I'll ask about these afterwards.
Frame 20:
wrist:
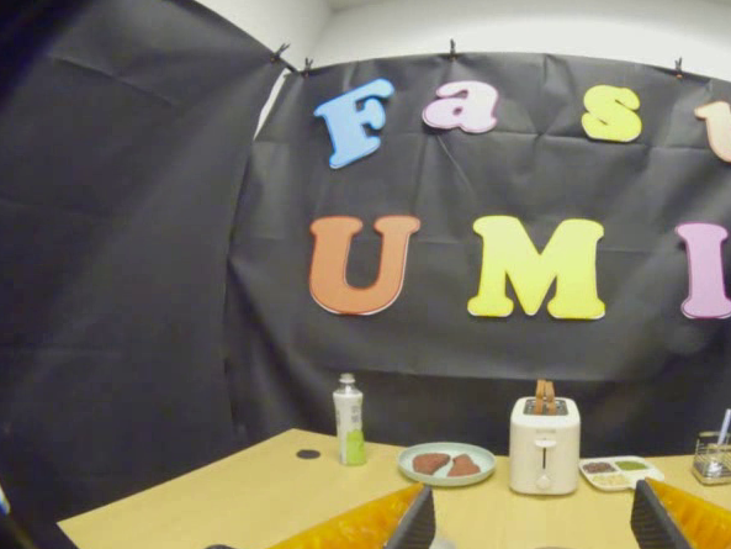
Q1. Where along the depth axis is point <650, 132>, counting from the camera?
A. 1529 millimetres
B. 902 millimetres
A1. B. 902 millimetres

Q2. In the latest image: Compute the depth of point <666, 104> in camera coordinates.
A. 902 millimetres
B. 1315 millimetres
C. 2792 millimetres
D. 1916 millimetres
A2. A. 902 millimetres

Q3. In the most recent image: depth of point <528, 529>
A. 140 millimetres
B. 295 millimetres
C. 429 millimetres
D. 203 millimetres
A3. C. 429 millimetres

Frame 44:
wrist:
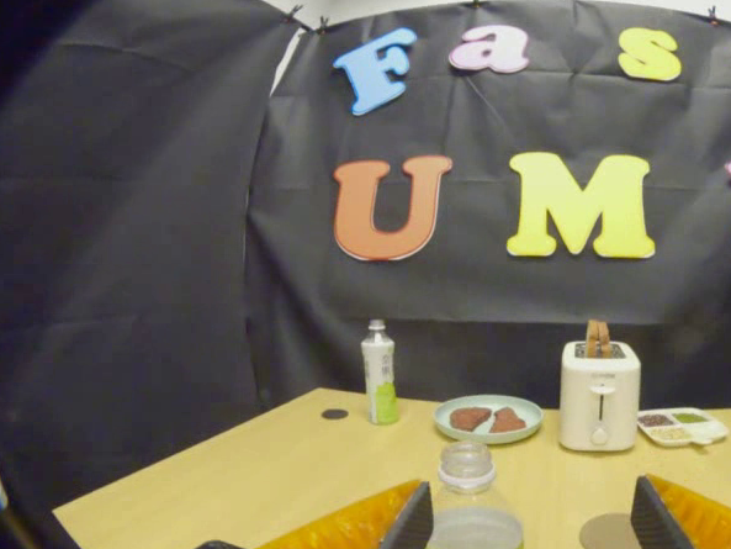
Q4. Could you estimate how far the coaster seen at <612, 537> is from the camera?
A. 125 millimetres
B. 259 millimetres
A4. B. 259 millimetres

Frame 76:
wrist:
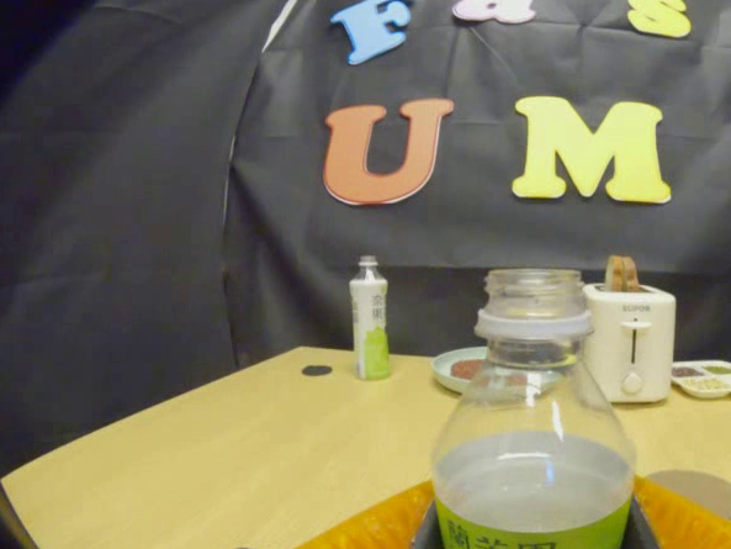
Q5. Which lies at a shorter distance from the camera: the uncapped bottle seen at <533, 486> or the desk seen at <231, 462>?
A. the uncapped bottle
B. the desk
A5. A. the uncapped bottle

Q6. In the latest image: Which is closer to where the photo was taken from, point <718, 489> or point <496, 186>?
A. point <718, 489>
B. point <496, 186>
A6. A. point <718, 489>

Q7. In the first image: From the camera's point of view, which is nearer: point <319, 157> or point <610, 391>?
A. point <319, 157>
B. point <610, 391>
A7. B. point <610, 391>

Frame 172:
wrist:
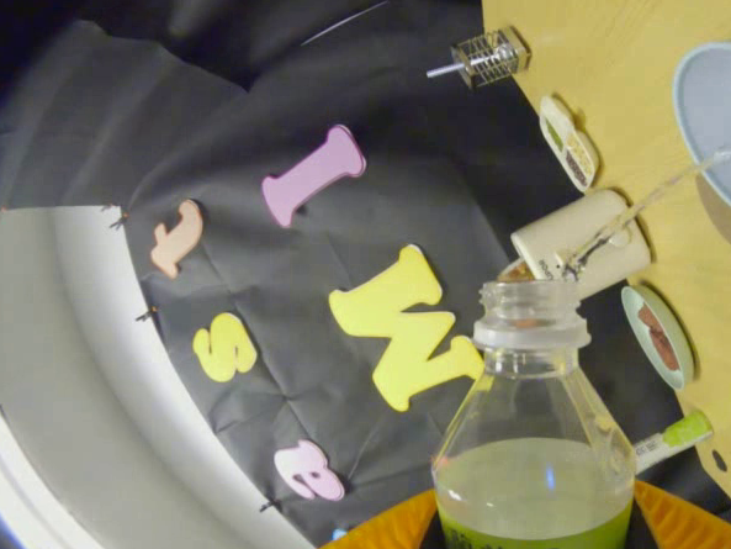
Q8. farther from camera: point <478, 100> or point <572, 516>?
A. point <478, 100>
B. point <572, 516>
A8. A. point <478, 100>

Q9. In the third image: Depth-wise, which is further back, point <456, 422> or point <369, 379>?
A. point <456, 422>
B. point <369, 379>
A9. B. point <369, 379>

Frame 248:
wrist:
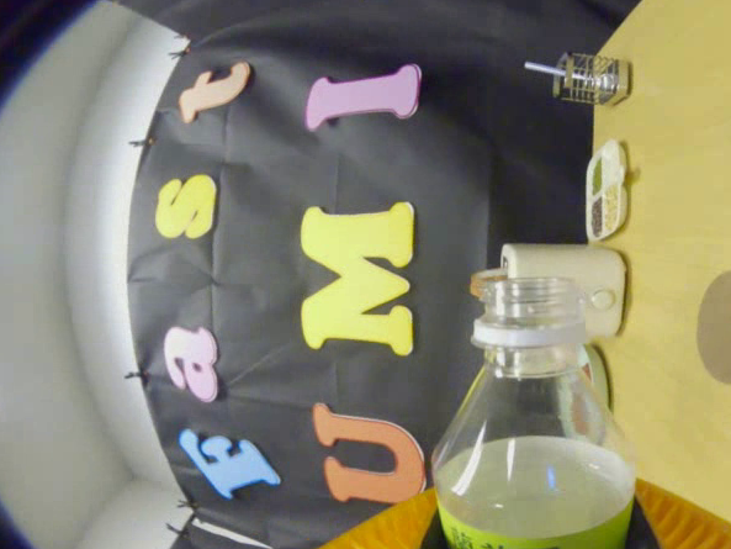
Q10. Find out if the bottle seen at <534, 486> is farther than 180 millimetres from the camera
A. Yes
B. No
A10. B. No

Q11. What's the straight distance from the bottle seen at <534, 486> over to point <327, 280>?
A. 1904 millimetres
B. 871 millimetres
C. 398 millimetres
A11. B. 871 millimetres

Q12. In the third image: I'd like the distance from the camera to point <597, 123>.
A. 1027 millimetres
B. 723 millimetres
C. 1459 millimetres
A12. B. 723 millimetres

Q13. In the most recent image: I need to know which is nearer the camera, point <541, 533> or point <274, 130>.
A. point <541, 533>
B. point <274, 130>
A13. A. point <541, 533>

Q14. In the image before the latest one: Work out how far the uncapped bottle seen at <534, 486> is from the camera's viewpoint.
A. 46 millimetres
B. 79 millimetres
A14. B. 79 millimetres

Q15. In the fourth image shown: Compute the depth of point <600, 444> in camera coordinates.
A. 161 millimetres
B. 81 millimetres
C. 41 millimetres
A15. B. 81 millimetres

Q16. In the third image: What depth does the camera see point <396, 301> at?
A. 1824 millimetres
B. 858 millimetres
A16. B. 858 millimetres

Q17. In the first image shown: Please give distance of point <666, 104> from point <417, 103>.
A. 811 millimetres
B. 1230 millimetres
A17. A. 811 millimetres

